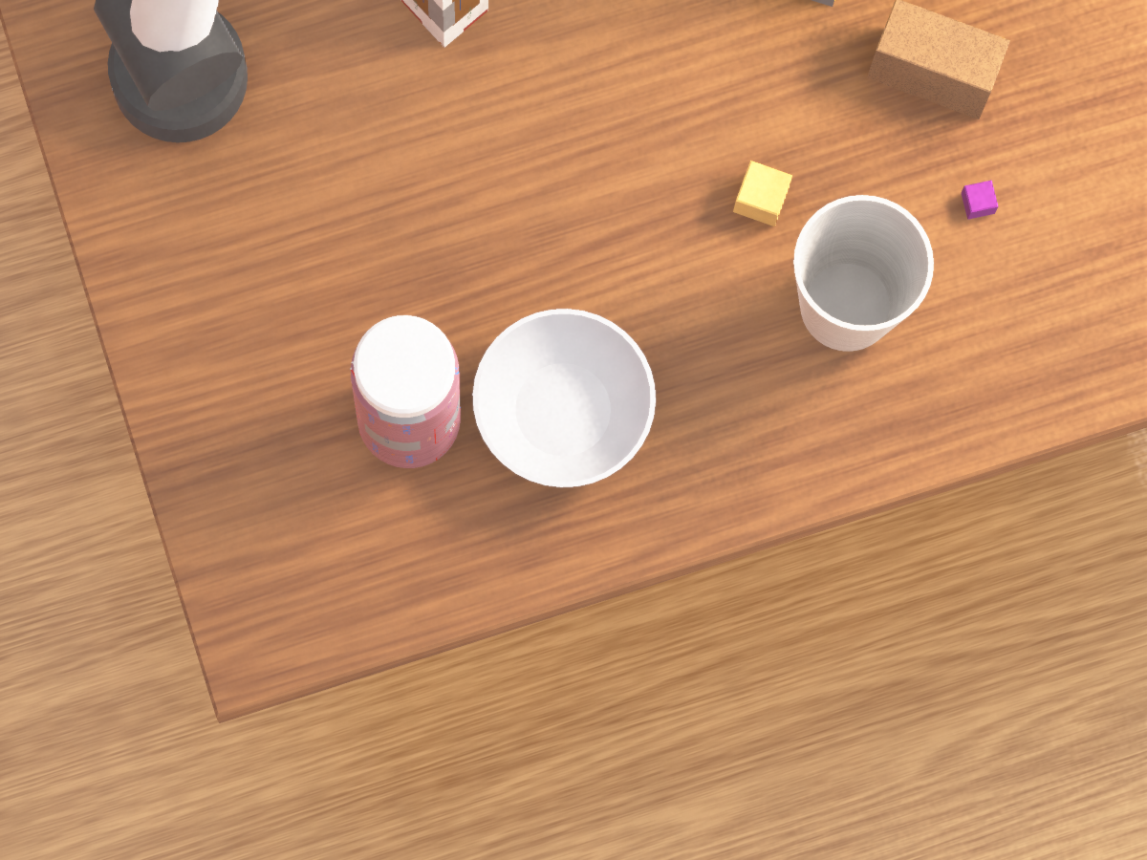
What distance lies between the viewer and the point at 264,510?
7.354 ft

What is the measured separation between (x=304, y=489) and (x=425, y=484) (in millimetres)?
73

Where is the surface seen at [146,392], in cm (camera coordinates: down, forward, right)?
(-2.3, 225.5, -25.7)

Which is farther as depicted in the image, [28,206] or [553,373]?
[28,206]

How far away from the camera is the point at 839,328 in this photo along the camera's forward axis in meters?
2.177

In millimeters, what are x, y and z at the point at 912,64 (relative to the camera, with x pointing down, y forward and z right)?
(-220, 2253, 204)

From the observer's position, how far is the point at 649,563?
224.0 cm

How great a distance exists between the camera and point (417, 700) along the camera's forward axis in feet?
9.311

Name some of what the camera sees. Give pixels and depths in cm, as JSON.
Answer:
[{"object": "box", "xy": [938, 58], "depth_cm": 225.2}, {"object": "jar", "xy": [406, 391], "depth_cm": 210.6}]

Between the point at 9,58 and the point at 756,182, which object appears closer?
the point at 756,182

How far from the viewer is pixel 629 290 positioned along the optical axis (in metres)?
2.276

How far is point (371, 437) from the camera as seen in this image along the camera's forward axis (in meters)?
2.194

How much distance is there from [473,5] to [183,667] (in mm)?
751

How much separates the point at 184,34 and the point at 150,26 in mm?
20

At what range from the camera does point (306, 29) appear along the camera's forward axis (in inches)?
90.78

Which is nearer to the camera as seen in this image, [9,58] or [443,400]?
[443,400]

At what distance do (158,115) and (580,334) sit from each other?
11.28 inches

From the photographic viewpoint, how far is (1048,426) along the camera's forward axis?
2.264 meters
